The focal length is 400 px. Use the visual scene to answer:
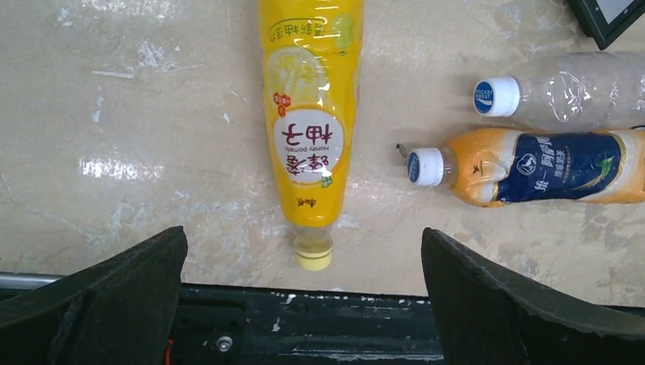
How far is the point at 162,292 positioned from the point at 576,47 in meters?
0.39

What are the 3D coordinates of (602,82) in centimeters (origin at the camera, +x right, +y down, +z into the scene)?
(20.9, -7.5, 29.1)

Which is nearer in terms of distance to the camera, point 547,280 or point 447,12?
point 447,12

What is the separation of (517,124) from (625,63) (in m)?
0.09

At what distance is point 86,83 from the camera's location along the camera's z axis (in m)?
0.27

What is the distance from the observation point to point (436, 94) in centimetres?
33.0

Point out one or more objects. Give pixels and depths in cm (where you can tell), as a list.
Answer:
- orange dark-labelled bottle [538,167]: 30.9 cm
- plain clear bottle [602,88]

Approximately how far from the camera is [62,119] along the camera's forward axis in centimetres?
27.5

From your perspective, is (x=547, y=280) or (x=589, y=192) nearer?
(x=589, y=192)

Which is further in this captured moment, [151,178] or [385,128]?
[385,128]

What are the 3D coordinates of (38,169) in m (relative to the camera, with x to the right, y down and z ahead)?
(-0.202, -0.009, 0.282)

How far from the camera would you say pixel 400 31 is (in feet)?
1.00

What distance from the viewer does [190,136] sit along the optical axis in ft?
0.98

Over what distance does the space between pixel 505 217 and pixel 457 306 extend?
312 millimetres

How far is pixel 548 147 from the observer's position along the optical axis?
12.29 inches

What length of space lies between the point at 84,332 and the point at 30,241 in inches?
10.70

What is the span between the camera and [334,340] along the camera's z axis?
0.38m

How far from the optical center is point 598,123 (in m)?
0.31
